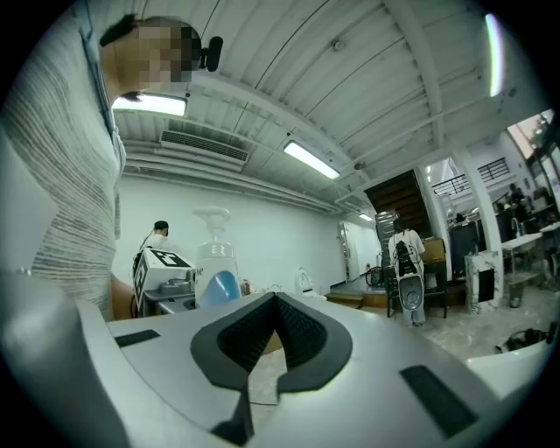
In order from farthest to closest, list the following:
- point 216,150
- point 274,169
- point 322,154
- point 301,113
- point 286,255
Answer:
point 286,255
point 274,169
point 322,154
point 216,150
point 301,113

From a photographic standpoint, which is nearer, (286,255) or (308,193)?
(286,255)

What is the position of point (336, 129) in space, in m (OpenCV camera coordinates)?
(0.869, -1.460, 1.575)

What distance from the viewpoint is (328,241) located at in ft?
12.51

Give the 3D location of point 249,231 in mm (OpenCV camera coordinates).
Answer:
(-517, 70, 2409)

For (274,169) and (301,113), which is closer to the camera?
(301,113)

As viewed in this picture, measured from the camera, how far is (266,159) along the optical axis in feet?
7.19

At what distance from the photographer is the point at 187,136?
135.2 centimetres

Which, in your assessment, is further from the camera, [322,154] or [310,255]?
[310,255]

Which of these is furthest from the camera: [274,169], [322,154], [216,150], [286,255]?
[286,255]

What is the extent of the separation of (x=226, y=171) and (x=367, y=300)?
3.77m

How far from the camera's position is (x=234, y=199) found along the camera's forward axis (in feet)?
7.83

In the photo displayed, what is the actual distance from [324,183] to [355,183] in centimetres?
86.8

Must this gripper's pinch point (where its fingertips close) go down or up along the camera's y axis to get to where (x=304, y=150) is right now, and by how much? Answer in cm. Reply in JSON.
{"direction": "up", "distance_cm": 109.7}

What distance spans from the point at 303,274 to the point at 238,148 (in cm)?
275.6

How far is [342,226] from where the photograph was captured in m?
4.41

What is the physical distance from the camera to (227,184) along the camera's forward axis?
7.785ft

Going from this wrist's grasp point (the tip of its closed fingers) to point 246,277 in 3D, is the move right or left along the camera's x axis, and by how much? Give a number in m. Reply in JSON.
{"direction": "left", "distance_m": 0.529}

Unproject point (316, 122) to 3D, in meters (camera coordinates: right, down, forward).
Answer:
(0.539, -1.461, 1.503)

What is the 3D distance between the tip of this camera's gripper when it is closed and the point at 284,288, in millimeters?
2690

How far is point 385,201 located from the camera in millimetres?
2923

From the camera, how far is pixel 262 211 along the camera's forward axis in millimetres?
2682

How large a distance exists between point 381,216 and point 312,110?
257.7 centimetres

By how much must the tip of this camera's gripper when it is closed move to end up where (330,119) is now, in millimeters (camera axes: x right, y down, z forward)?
(733, -1546, 1326)

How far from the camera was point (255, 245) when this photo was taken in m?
2.40

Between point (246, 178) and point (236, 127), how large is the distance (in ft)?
2.75

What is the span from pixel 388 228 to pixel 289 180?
8.055 ft
